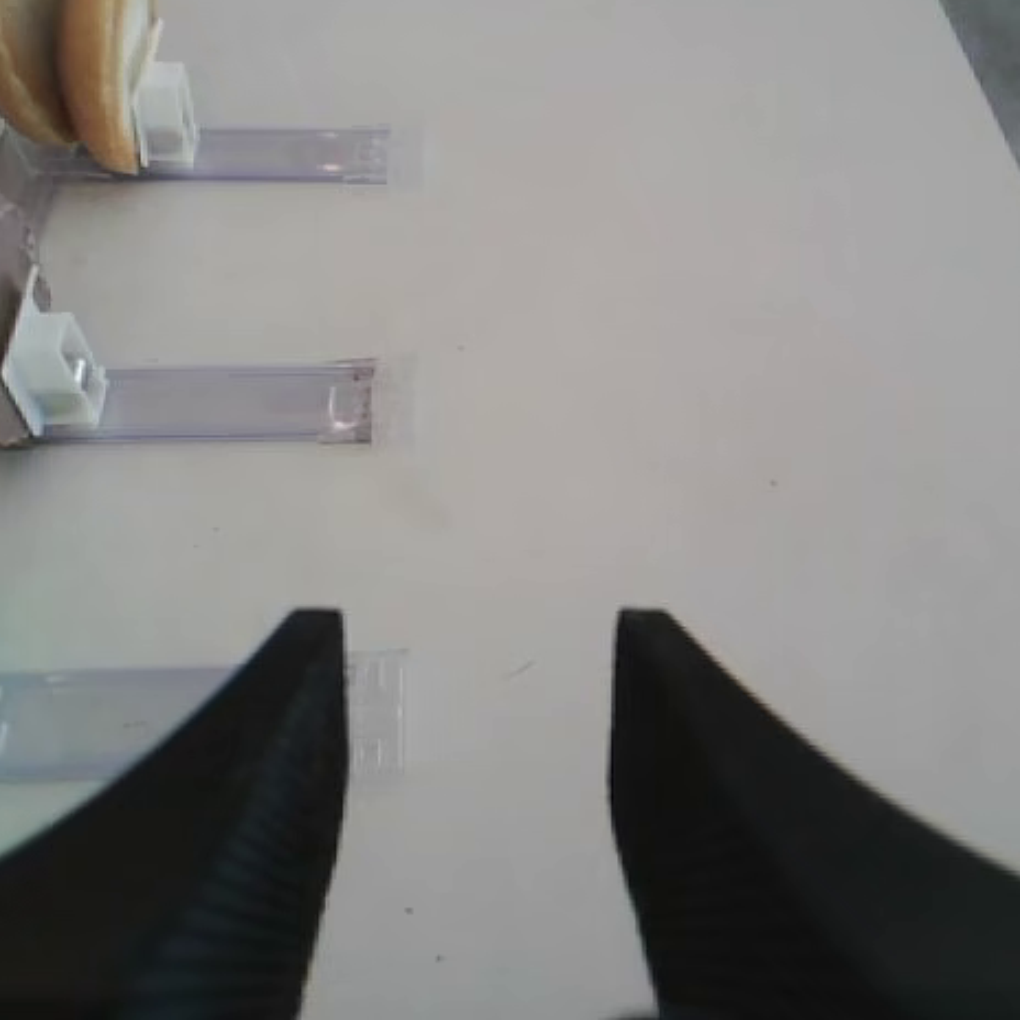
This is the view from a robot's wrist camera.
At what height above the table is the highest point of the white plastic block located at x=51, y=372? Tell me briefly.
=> Its top is 4 centimetres up.
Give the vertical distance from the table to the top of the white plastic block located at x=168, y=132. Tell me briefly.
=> Its top is 5 centimetres up.
